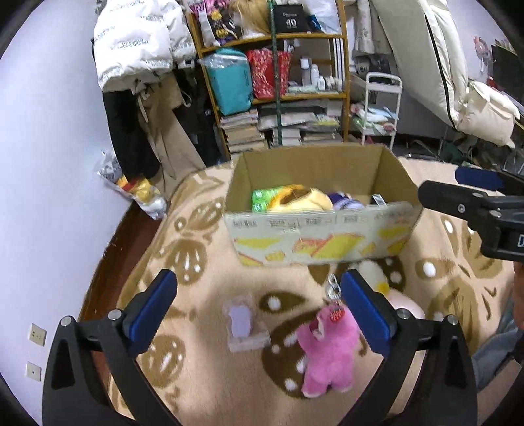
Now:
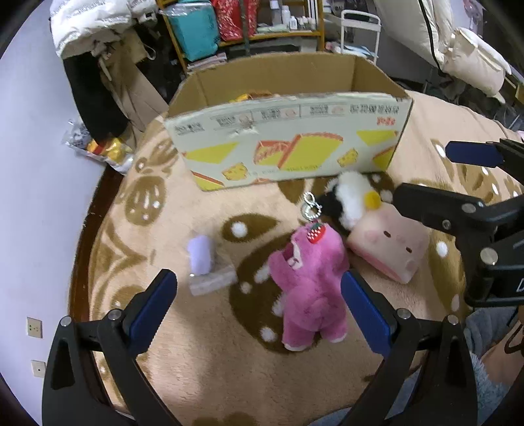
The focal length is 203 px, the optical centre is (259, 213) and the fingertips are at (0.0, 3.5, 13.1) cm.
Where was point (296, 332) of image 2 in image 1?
[313, 384]
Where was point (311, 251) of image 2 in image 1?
[332, 327]
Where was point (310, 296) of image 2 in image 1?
[327, 359]
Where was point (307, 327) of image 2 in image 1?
[322, 381]
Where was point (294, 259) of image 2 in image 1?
[318, 331]
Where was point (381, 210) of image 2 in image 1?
[389, 294]
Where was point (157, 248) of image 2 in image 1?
[196, 308]
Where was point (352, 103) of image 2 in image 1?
[376, 213]
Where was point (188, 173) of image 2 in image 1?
[231, 247]
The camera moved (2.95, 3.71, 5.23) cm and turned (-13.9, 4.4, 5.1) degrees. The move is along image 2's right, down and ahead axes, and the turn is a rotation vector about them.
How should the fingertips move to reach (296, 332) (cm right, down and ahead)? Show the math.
Match in image 1: (313, 384)
Lens distortion: too large to triangulate
Depth by eye ≈ 14.5 cm
Right of the camera ≈ 3.1 cm
Down from the camera ≈ 9.8 cm
From the fingertips = (right, down, depth) − fingertips = (3.1, 9.8, 14.5) − (0.0, 3.5, 13.1) = (3.1, 6.3, 1.4) cm
Would the fingertips close on that exact spot? no
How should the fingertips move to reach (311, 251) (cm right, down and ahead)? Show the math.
Match in image 1: (332, 327)
Lens distortion: too large to triangulate
Depth by eye ≈ 15.9 cm
Right of the camera ≈ 4.2 cm
Down from the camera ≈ 3.1 cm
From the fingertips = (right, down, depth) − fingertips = (4.2, 3.1, 15.9) − (0.0, 3.5, 13.1) = (4.2, -0.4, 2.8) cm
Would the fingertips close on that exact spot? no
